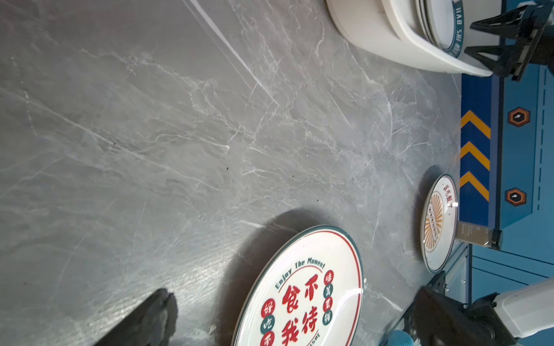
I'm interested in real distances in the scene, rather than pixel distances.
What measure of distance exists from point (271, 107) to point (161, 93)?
10.1 cm

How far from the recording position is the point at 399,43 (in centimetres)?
25.4

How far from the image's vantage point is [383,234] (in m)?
0.415

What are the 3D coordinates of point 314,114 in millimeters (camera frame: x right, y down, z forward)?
(44, -65, 289)

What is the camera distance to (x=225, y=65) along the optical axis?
0.218m

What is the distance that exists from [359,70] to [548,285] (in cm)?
44.4

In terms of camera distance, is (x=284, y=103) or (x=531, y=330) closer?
(x=284, y=103)

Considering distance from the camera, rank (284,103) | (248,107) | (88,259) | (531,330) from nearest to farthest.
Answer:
(88,259) < (248,107) < (284,103) < (531,330)

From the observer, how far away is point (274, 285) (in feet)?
0.884

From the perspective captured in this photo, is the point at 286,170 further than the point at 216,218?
Yes

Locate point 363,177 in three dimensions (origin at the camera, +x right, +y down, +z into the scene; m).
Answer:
(0.128, 0.006, 0.362)

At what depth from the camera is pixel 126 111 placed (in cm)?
17.9

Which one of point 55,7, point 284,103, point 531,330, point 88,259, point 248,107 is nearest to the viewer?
point 55,7

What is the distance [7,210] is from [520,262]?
969 millimetres

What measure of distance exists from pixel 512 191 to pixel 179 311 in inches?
32.23

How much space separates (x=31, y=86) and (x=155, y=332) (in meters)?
0.153

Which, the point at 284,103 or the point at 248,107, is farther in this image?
the point at 284,103

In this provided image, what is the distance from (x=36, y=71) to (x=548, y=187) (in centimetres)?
91.4

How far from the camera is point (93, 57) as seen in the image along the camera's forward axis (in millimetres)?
166

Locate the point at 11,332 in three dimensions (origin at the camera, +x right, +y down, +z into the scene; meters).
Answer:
(-0.151, 0.085, 0.159)

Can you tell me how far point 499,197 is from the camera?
65.3 cm

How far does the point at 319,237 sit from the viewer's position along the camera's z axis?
290 mm

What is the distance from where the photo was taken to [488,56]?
442mm
